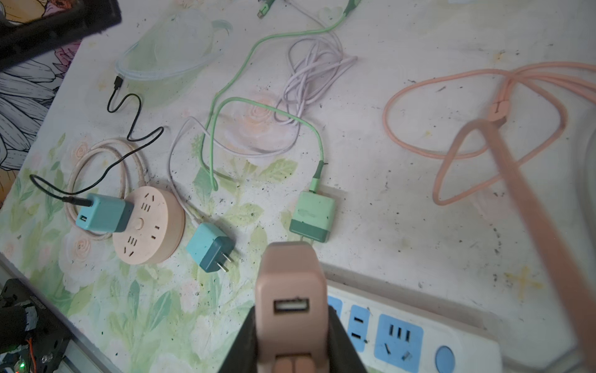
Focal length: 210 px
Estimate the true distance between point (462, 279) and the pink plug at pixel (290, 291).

Straight line: 8.0 inches.

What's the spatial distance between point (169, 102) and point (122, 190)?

I get 6.2 inches.

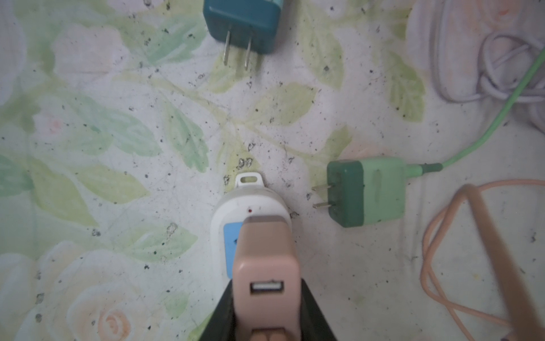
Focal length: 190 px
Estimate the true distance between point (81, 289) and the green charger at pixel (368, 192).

Straight line: 8.3 inches.

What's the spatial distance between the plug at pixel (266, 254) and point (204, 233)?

I get 3.4 inches.

